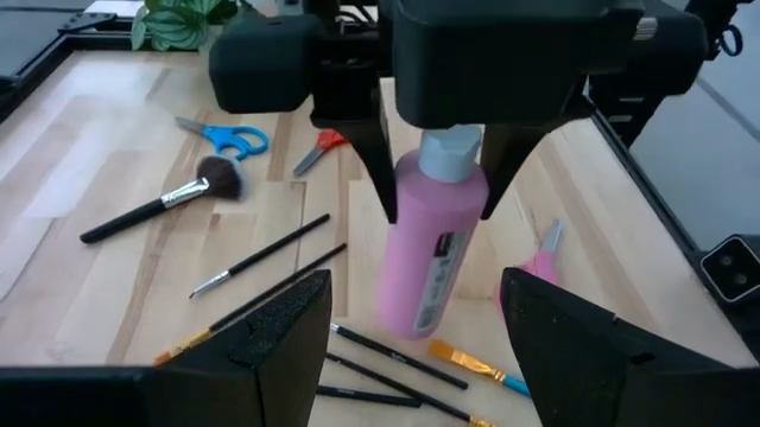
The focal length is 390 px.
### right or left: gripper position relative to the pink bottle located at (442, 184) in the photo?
left

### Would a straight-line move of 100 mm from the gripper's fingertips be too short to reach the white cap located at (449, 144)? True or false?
false

